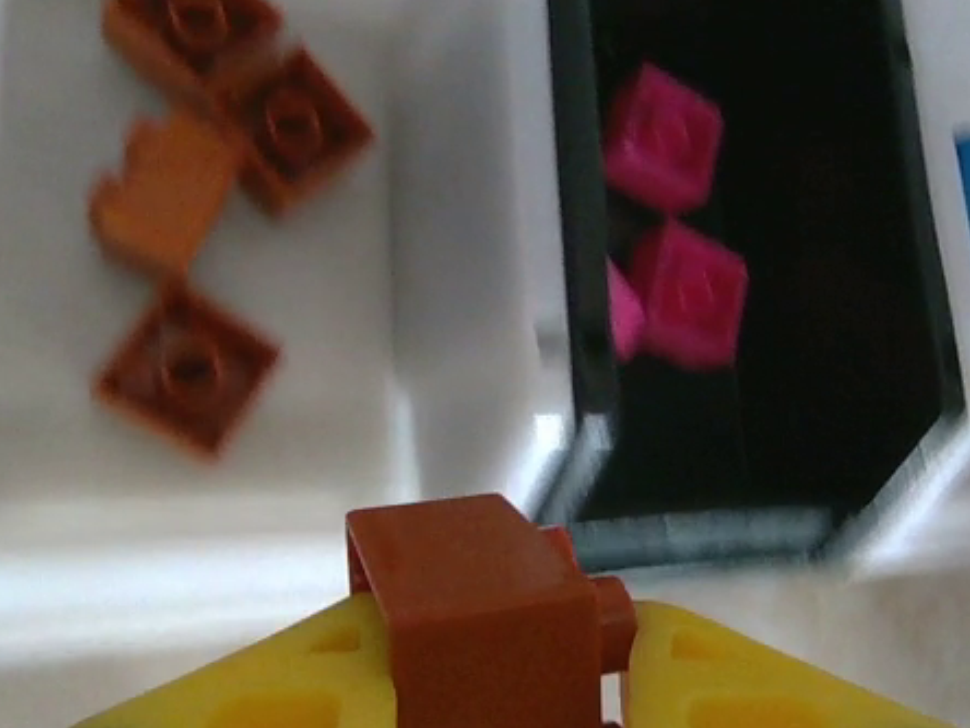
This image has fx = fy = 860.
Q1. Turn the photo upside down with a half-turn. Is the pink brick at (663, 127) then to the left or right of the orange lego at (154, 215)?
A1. Left

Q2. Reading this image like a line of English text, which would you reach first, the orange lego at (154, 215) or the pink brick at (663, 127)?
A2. The orange lego

